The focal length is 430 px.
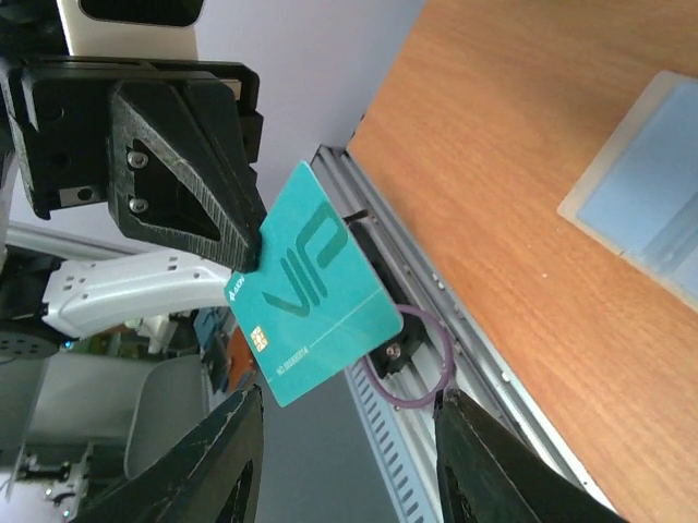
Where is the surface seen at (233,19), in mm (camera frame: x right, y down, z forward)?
(-146, -312, 554)

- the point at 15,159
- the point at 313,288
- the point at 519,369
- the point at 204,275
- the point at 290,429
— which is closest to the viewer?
the point at 313,288

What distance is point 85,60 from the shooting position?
0.520 ft

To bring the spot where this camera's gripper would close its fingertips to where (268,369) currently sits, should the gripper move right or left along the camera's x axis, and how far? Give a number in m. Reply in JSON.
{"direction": "left", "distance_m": 0.030}

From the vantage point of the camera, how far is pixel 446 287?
1.272ft

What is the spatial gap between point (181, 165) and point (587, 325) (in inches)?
10.08

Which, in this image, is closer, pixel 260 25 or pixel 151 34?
pixel 151 34

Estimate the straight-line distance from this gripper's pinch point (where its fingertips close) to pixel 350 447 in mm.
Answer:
386

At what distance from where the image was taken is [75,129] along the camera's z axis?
15.8 centimetres

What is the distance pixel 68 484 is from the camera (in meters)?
2.58

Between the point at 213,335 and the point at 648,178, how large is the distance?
801mm

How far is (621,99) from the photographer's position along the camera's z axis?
287mm

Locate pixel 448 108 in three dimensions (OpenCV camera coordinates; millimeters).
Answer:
(106, -155, 442)

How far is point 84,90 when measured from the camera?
0.15m

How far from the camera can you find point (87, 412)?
9.439 ft

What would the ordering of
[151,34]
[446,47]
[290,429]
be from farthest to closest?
1. [290,429]
2. [446,47]
3. [151,34]

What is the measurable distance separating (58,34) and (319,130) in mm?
502

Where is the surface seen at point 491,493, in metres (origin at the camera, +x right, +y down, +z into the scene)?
(0.022, 0.035, 0.063)

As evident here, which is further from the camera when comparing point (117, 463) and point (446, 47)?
point (117, 463)

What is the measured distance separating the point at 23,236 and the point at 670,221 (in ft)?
2.52

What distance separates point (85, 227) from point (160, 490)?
0.71 metres

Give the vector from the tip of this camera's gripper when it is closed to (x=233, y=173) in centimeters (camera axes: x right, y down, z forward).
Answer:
(-4.1, -6.4, 5.9)

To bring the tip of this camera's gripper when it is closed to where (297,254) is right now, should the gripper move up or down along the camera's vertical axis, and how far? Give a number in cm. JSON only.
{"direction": "up", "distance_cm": 3.5}

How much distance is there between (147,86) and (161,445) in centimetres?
85.0

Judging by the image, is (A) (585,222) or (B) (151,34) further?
(A) (585,222)

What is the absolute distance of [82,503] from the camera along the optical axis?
8.467 ft

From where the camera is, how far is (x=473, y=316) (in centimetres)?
35.3
